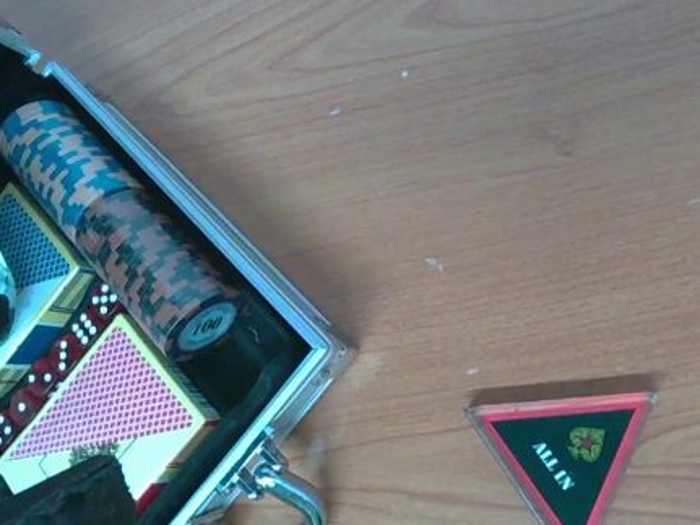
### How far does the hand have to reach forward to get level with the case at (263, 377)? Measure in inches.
4.7

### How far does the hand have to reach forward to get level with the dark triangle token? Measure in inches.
4.1

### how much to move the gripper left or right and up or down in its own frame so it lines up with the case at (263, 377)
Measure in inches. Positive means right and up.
(-2.4, -2.6)

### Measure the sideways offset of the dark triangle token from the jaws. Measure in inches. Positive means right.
1.9

